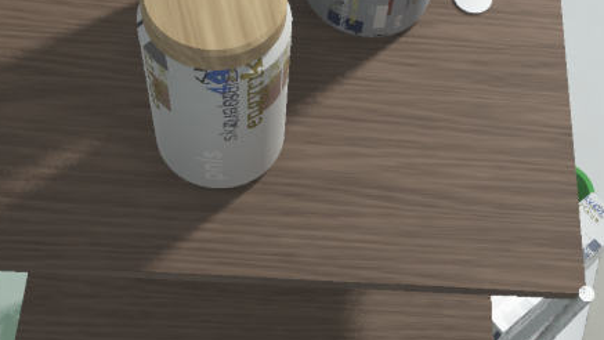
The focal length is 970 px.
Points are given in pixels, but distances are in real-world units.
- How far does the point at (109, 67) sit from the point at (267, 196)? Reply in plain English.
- The actual distance between the point at (267, 196) and the point at (109, 67) is close to 11.9 cm.
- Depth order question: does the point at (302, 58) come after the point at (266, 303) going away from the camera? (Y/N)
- N.
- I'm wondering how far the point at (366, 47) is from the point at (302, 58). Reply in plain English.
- distance from the point at (302, 58) to the point at (366, 47) is roughly 4.0 cm
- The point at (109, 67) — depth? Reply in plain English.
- Judging by eye, the point at (109, 67) is 56.3 cm from the camera.
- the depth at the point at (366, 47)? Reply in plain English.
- The distance between the camera and the point at (366, 47) comes out to 57.8 cm.
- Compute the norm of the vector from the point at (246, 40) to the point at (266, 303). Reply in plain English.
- The segment joining the point at (246, 40) and the point at (266, 303) has a length of 35.6 cm.
